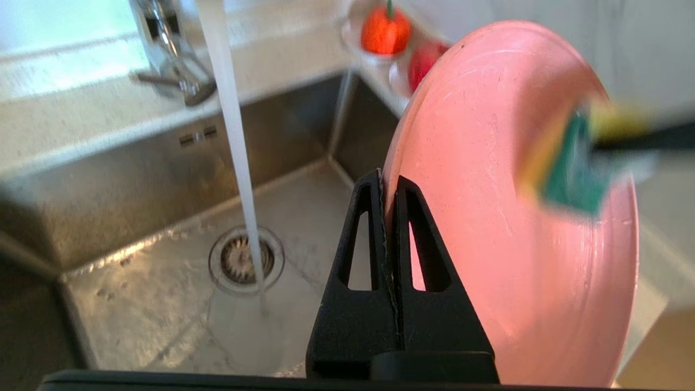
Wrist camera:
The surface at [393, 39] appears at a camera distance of 537 mm.
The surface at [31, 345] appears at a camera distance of 356 mm.
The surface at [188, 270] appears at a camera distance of 545 mm.
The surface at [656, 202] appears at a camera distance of 417 mm.
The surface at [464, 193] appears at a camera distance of 181 mm.
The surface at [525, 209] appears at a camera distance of 206 mm.
